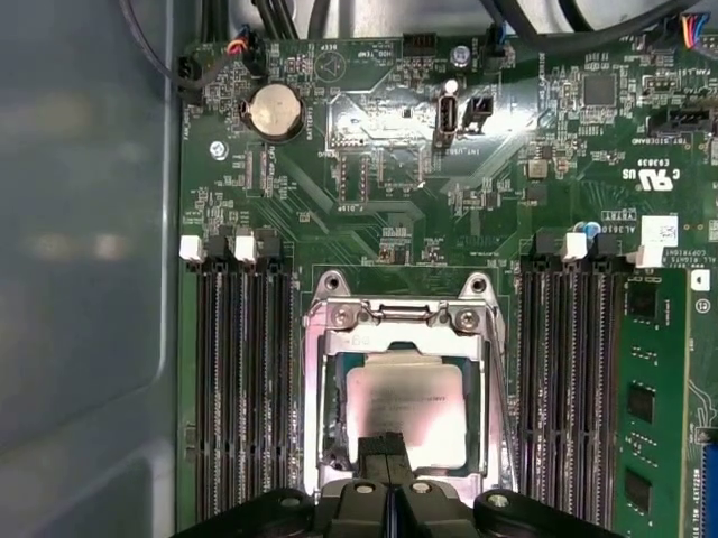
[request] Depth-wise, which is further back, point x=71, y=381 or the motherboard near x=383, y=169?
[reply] the motherboard near x=383, y=169
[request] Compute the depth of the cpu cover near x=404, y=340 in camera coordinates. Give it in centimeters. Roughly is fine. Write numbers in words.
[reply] sixteen centimetres
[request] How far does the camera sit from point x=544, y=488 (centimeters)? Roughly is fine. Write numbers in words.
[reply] seventeen centimetres
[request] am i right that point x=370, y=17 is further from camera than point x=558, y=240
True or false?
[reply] true
